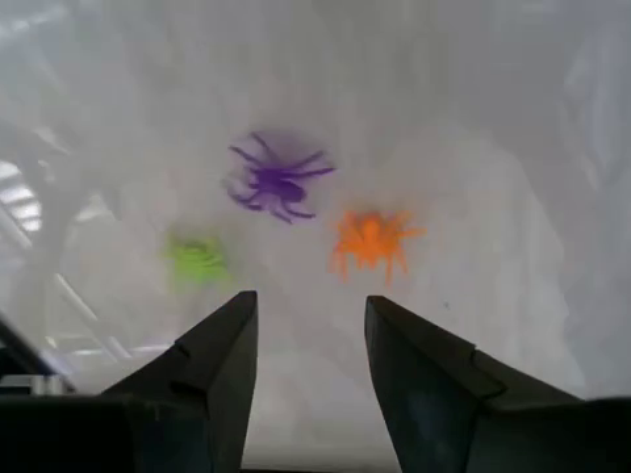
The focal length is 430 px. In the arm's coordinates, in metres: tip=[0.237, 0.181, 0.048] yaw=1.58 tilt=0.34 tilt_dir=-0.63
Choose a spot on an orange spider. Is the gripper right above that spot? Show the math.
Orange spider: pixel (371, 239)
Spot straight below the gripper: (338, 205)
Offset right in the picture ≈ 0.014 m
Offset up in the picture ≈ -0.014 m
Picture right, in the arm's axes = (cos(yaw), sin(yaw)) = (cos(1.58), sin(1.58)) = (-0.009, 1.000)
Picture up, in the arm's axes = (-sin(yaw), cos(yaw)) = (-1.000, -0.009)
Move = offset right * picture right + offset up * picture up = 0.014 * (-0.009, 1.000) + (-0.014) * (-1.000, -0.009) = (0.014, 0.014) m
Goal = tip + move = (0.237, 0.181) + (0.014, 0.014) = (0.251, 0.195) m
Length of the move = sqrt(0.014^2 + 0.014^2) = 0.01980 m
Lined up (within 0.02 m)? 0.01980 < 0.02, so yes
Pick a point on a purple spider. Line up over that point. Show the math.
Purple spider: pixel (276, 176)
Spot straight below the gripper: (338, 205)
Offset right in the picture ≈ -0.022 m
Offset up in the picture ≈ 0.009 m
Picture right, in the arm's axes = (cos(yaw), sin(yaw)) = (cos(1.58), sin(1.58)) = (-0.009, 1.000)
Picture up, in the arm's axes = (-sin(yaw), cos(yaw)) = (-1.000, -0.009)
Move = offset right * picture right + offset up * picture up = -0.022 * (-0.009, 1.000) + 0.009 * (-1.000, -0.009) = (-0.009, -0.022) m
Goal = tip + move = (0.237, 0.181) + (-0.009, -0.022) = (0.228, 0.159) m
Length of the move = sqrt((-0.009)^2 + (-0.022)^2) = 0.024 m
Lined up before moving (within 0.02 m)? 0.024 >= 0.02, so no
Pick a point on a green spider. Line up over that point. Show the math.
Green spider: pixel (193, 256)
Spot straight below the gripper: (338, 205)
Offset right in the picture ≈ -0.057 m
Offset up in the picture ≈ -0.033 m
Picture right, in the arm's axes = (cos(yaw), sin(yaw)) = (cos(1.58), sin(1.58)) = (-0.009, 1.000)
Picture up, in the arm's axes = (-sin(yaw), cos(yaw)) = (-1.000, -0.009)
Move = offset right * picture right + offset up * picture up = -0.057 * (-0.009, 1.000) + (-0.033) * (-1.000, -0.009) = (0.034, -0.057) m
Goal = tip + move = (0.237, 0.181) + (0.034, -0.057) = (0.271, 0.124) m
Length of the move = sqrt(0.034^2 + (-0.057)^2) = 0.066 m
Lined up before moving (within 0.02 m)? 0.066 >= 0.02, so no
